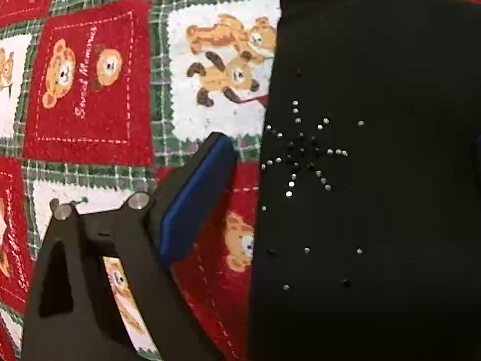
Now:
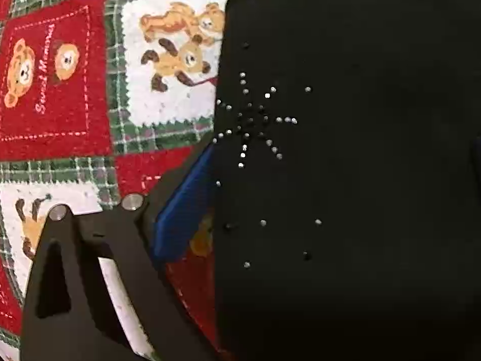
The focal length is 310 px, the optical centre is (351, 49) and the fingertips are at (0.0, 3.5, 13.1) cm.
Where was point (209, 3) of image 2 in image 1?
[259, 18]
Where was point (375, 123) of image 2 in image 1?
[426, 159]
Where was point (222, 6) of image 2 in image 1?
[273, 23]
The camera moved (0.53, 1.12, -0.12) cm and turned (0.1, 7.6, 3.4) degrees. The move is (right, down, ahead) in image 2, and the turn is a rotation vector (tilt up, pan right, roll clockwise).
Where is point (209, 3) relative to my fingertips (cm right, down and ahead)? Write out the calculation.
Same point in image 1: (259, 18)
Lens distortion: too large to triangulate
Estimated depth: about 14.5 cm
Right of the camera: about -7.2 cm
Down from the camera: about -2.3 cm
Offset = (right, down, depth) - fingertips = (-7.2, -2.3, 14.5) - (0.0, 3.5, 13.1) = (-7.2, -5.8, 1.4) cm
Would the fingertips close on that exact spot? no
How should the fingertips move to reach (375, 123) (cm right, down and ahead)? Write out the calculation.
Same point in image 1: (426, 159)
Lens distortion: too large to triangulate
Estimated depth: about 10.5 cm
Right of the camera = (x - centre x) * depth / focal length = (375 - 351) * 10.5 / 310 = 0.8 cm
Down from the camera = (y - centre y) * depth / focal length = (123 - 49) * 10.5 / 310 = 2.5 cm
Offset = (right, down, depth) - fingertips = (0.8, 2.5, 10.5) - (0.0, 3.5, 13.1) = (0.8, -1.0, -2.6) cm
Would the fingertips close on that exact spot? maybe
